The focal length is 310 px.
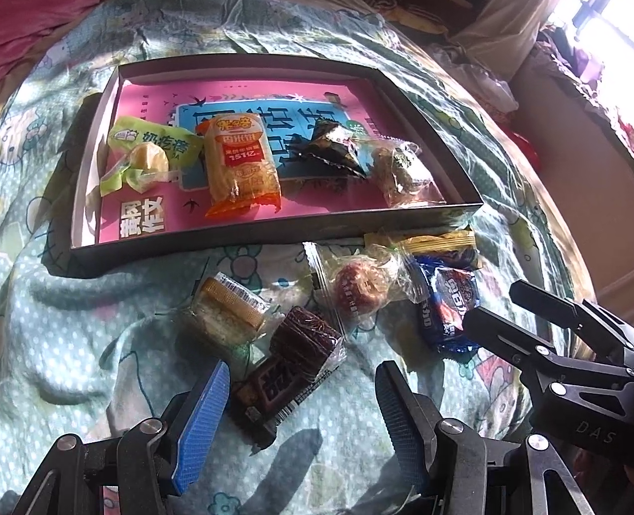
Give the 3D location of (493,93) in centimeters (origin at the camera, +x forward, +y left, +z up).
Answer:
(108.2, -80.0, 76.3)

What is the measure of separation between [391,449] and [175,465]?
14.6 centimetres

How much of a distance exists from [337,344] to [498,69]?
1871 millimetres

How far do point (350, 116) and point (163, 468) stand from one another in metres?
0.320

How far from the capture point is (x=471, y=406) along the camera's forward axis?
188 millimetres

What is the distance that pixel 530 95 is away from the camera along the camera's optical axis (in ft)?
4.018

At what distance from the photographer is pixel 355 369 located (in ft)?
0.574

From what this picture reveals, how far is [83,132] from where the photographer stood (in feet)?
0.631

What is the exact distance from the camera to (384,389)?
0.101 m

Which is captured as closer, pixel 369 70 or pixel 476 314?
pixel 476 314

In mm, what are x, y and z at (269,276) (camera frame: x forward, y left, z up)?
(188, 29, -12)

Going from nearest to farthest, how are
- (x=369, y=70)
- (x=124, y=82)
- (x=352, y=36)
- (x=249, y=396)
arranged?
(x=249, y=396), (x=124, y=82), (x=369, y=70), (x=352, y=36)

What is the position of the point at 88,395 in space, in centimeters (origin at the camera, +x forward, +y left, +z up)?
(11.0, 11.4, -6.6)

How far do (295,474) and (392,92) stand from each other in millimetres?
377

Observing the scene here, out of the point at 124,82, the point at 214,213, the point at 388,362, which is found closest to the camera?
the point at 388,362

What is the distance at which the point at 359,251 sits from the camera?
8.20 inches

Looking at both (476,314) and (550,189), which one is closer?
(476,314)

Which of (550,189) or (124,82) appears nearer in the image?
(124,82)

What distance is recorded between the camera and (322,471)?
0.472ft

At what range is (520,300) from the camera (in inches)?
7.43

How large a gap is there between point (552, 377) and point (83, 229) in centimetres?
25.1

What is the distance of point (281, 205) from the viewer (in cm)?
18.9

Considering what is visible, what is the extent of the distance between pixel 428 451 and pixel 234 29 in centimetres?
55.6
